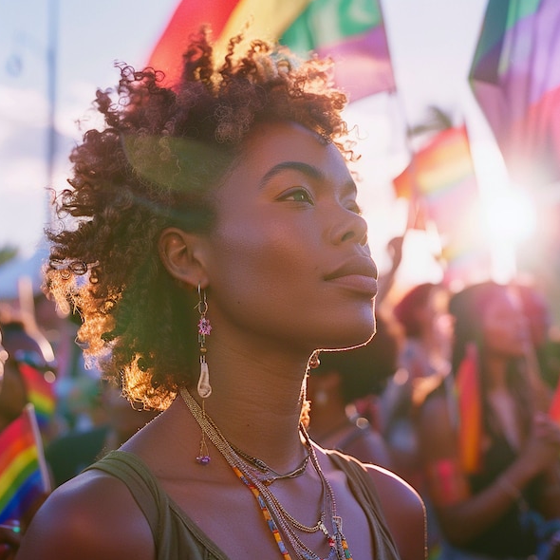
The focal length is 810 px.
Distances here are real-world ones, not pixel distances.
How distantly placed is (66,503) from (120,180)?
3.12 feet

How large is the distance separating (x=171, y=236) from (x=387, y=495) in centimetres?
108

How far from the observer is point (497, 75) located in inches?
153

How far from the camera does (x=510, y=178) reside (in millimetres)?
3937

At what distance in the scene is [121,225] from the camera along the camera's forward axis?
2.33 metres

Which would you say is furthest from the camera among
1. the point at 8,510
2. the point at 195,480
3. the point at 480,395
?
the point at 480,395

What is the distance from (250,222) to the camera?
2155mm

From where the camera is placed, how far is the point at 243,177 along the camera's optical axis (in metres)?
2.23

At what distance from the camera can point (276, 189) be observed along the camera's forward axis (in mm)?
2184

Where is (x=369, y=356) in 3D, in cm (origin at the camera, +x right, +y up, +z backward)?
(50, -43, -453)

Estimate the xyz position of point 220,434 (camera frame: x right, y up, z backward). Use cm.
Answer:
(-16, -42, -220)

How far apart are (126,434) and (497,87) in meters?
3.08

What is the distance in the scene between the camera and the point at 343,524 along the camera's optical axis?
230 centimetres

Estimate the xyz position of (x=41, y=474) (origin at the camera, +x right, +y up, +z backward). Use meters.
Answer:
(-0.98, -0.79, -3.33)

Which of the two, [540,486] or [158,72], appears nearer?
[158,72]

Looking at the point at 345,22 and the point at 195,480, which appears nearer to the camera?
the point at 195,480

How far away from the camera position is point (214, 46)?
8.44 ft

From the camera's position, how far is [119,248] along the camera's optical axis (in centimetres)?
235

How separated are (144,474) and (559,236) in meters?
5.79

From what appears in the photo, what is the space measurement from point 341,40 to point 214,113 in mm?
2313

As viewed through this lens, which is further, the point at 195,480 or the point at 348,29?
the point at 348,29

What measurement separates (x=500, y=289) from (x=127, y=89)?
3.05 metres

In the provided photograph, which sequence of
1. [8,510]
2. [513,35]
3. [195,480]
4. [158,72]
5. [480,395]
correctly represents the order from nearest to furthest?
1. [195,480]
2. [158,72]
3. [8,510]
4. [513,35]
5. [480,395]
